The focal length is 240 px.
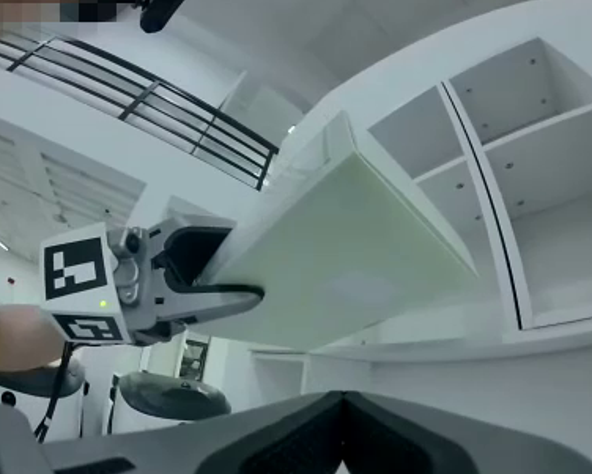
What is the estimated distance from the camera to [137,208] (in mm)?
1727

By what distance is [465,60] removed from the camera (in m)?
0.825

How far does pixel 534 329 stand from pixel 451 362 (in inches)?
12.06

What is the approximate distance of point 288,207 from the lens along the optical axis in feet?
0.499

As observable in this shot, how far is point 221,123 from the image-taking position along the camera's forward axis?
2.796 metres

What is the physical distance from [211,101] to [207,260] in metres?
3.377

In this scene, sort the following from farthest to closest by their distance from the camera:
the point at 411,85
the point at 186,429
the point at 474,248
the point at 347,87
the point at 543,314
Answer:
the point at 347,87, the point at 411,85, the point at 474,248, the point at 543,314, the point at 186,429

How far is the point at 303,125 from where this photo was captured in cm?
249.8

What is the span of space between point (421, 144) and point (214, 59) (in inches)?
148.48

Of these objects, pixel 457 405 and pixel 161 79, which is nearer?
pixel 457 405

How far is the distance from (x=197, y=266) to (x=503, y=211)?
16.36 inches

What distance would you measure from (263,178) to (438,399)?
102.46 inches

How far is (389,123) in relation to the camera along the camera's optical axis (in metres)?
0.649

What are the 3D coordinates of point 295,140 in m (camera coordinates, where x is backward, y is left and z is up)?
(-2.424, 0.026, 0.990)

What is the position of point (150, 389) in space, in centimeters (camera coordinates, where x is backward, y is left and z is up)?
(-81.8, 63.1, -60.2)

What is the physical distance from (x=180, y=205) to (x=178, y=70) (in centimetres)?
216.1

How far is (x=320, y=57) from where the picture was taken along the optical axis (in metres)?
3.748

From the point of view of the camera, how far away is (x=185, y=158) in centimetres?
202.4

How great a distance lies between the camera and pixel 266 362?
680mm

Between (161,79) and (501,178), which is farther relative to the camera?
(161,79)

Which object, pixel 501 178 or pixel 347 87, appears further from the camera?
pixel 347 87

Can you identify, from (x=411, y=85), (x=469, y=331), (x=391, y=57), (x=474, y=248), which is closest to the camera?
(x=469, y=331)

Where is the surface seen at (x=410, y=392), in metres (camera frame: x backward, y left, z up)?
(-0.450, -0.263, -0.372)
